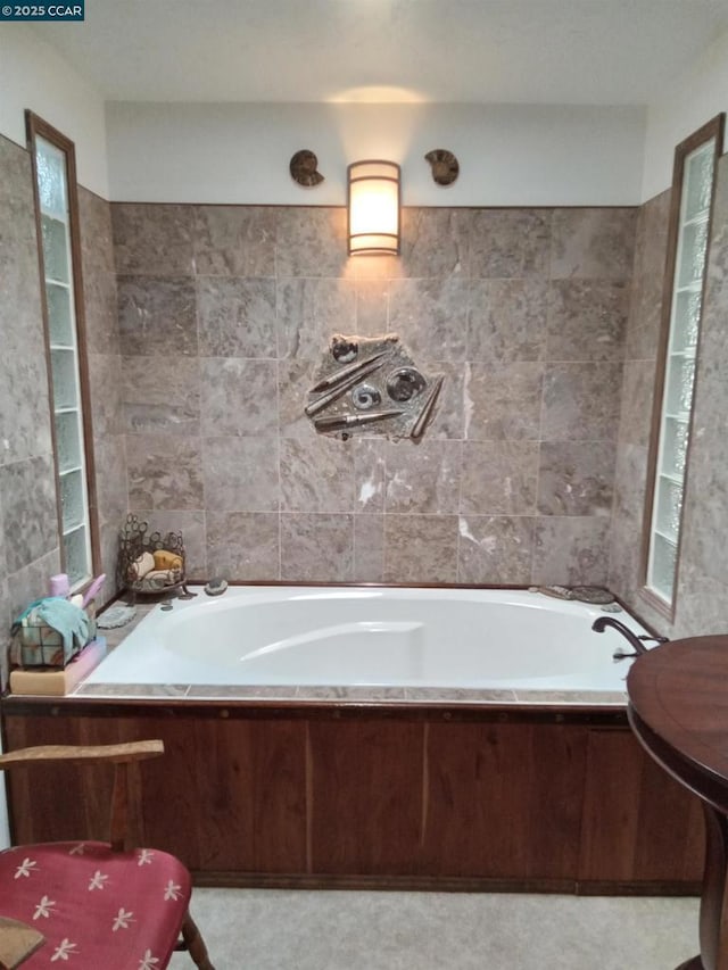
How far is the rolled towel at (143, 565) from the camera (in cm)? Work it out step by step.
Opposite edges: (130, 577), (153, 556)
Real size ≈ 13.2 cm
Size in pixels = √((153 - 130)² + (577 - 556)²) = 31 px
Focal length ≈ 630 px
Distance from the camera = focal length × real size / size in pixels = 630 × 13.2 / 31 = 268.3 cm
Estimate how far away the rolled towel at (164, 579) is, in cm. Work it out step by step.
Opposite edges: (141, 582), (182, 579)
Real size ≈ 17.2 cm
Size in pixels = √((182 - 141)² + (582 - 579)²) = 41 px
Distance from the camera = focal length × real size / size in pixels = 630 × 17.2 / 41 = 264.3 cm
